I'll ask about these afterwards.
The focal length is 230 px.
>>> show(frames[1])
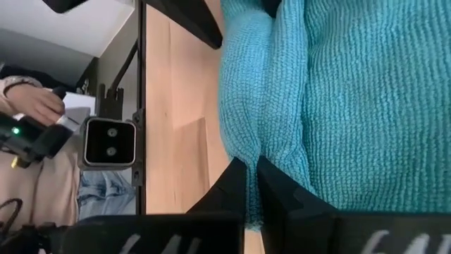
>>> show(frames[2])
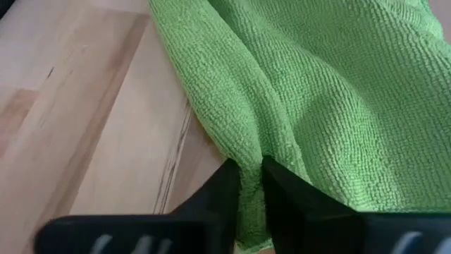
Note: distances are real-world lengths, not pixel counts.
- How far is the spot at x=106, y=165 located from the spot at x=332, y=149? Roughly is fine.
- 4 inches
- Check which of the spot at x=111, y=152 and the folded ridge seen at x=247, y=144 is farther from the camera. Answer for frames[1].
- the spot at x=111, y=152
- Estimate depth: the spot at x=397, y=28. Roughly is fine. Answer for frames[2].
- 5 inches
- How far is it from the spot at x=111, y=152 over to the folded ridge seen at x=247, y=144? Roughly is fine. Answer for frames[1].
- 4 inches
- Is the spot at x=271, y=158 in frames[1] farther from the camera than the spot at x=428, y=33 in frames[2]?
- no
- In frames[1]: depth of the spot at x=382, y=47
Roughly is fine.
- 3 inches
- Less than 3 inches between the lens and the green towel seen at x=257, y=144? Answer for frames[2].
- no
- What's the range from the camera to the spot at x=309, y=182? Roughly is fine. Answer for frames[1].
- 4 inches
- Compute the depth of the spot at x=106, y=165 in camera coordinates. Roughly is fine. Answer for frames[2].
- 4 inches
